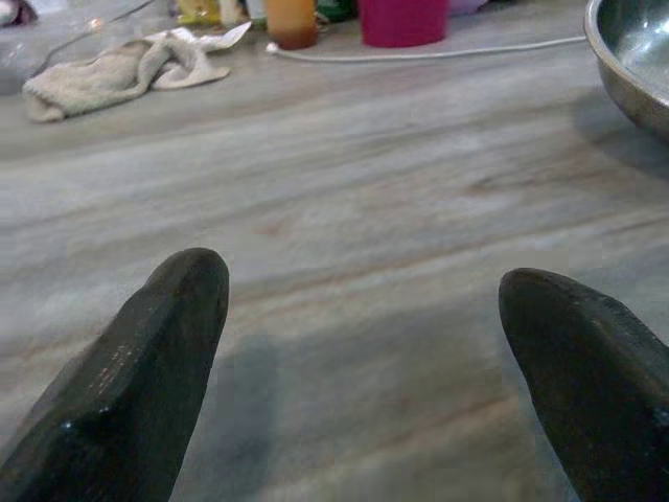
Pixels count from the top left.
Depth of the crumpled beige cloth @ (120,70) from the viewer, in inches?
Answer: Maybe 13.1 inches.
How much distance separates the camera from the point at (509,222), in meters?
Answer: It's 0.148 meters away.
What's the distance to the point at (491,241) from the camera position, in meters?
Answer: It's about 0.141 meters away.
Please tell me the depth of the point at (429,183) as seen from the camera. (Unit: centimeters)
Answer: Looks like 17.4 centimeters.
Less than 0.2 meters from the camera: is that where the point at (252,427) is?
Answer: Yes.
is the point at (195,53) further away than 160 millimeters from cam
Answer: Yes.
